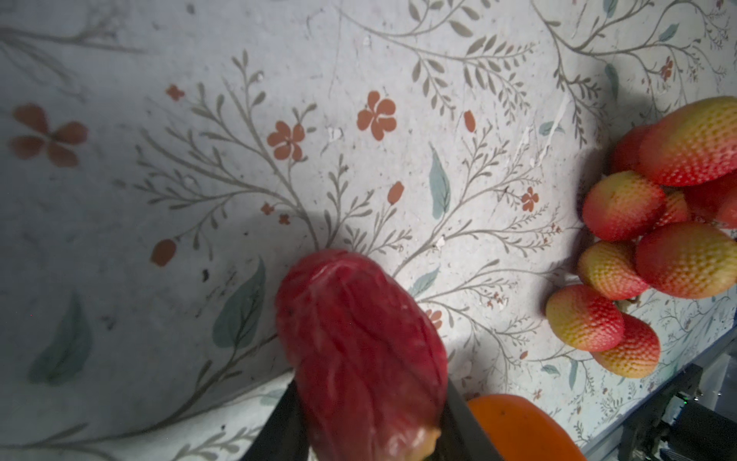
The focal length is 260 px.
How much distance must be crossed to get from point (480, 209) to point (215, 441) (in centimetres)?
14.7

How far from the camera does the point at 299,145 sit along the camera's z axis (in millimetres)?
90

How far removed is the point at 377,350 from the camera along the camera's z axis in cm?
7.3

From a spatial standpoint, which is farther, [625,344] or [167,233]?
[625,344]

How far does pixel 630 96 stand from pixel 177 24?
25.5 centimetres

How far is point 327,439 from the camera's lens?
0.068m

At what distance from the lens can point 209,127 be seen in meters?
0.079

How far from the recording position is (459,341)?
0.476 ft

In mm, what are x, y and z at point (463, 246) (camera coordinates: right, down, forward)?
(48, 8, 133)

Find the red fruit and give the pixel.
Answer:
(359, 350)

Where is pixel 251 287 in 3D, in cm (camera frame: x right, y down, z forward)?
(-4.2, 1.9, 9.2)

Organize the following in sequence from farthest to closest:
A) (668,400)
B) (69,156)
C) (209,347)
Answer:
1. (668,400)
2. (209,347)
3. (69,156)

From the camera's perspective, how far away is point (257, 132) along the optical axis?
0.084m

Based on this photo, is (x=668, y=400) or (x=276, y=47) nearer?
(x=276, y=47)

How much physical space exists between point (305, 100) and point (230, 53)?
0.079 feet

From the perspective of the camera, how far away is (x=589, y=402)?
0.783 feet

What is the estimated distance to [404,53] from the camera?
10.1cm
